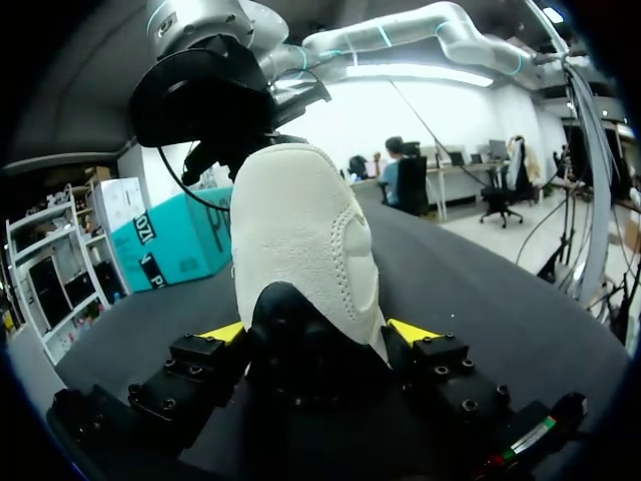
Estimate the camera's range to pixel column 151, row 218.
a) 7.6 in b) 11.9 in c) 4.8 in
b
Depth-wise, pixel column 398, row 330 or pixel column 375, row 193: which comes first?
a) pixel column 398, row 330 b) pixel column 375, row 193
a
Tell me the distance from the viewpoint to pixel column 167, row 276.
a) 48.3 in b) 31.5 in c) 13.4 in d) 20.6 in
c
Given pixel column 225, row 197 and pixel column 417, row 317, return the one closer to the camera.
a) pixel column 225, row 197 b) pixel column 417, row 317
b
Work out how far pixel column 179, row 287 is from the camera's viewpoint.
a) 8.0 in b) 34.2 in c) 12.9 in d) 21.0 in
c
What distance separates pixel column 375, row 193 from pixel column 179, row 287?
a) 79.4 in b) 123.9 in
b
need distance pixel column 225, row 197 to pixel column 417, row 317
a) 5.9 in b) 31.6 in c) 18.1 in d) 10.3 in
c
